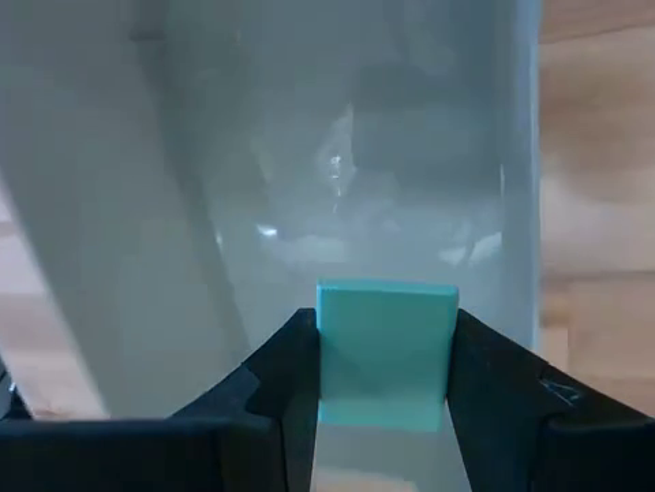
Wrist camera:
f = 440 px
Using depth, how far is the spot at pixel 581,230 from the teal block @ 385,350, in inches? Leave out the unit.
4.2

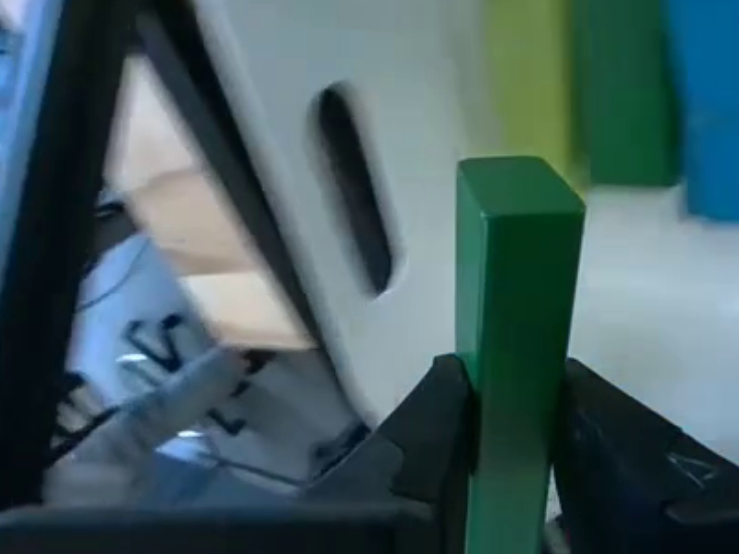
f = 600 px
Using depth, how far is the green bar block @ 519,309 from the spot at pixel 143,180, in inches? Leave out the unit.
11.0

